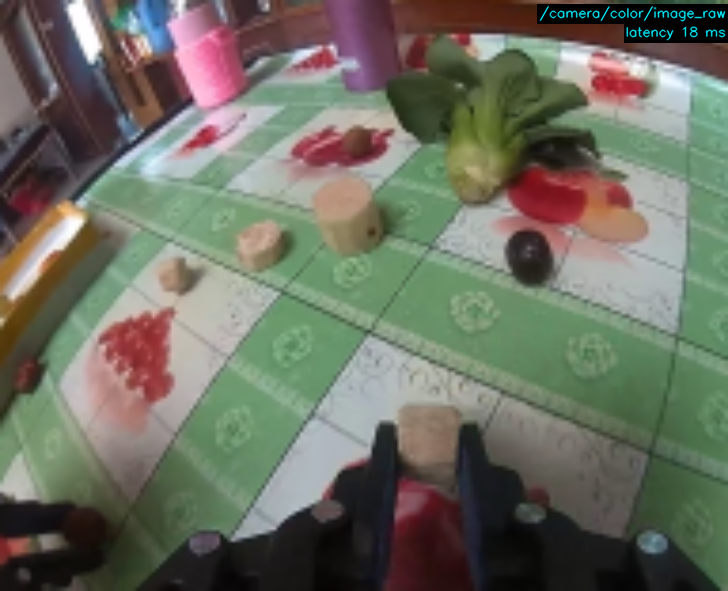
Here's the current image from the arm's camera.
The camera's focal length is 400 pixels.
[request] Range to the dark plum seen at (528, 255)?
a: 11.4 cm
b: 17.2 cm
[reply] b
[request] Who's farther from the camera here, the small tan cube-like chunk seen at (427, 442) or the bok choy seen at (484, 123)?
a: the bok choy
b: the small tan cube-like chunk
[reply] a
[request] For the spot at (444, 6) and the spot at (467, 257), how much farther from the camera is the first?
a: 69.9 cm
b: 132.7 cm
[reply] a
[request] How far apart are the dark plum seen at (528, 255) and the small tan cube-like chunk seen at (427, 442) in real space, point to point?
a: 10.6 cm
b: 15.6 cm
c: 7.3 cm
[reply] a
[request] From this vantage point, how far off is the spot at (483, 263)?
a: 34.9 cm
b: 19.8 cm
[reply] b
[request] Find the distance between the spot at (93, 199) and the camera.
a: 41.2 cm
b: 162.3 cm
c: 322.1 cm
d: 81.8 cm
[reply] a
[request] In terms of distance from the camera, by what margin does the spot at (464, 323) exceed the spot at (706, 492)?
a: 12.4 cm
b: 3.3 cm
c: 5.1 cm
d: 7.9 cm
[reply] d
